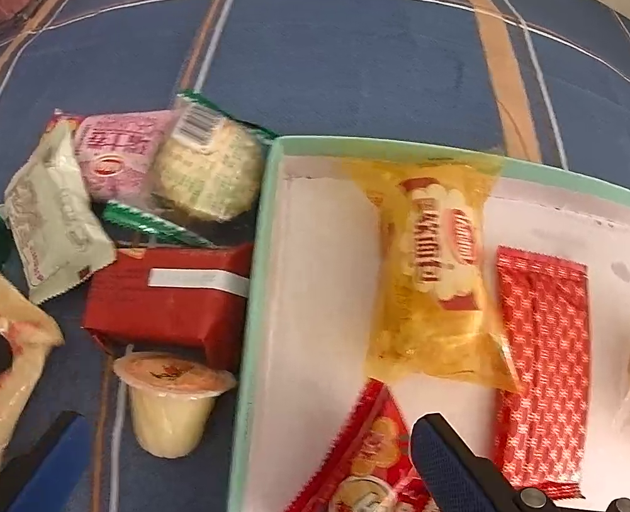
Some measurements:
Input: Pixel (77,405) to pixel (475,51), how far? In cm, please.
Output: 33.6 centimeters
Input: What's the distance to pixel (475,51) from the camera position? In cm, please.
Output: The camera is 23.9 centimeters from pixel (475,51).
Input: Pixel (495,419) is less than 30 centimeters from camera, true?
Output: Yes
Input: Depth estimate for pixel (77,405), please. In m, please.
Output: I'd say 0.153 meters.
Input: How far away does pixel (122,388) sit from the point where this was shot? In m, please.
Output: Around 0.157 meters.
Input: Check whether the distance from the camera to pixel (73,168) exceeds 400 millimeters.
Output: No
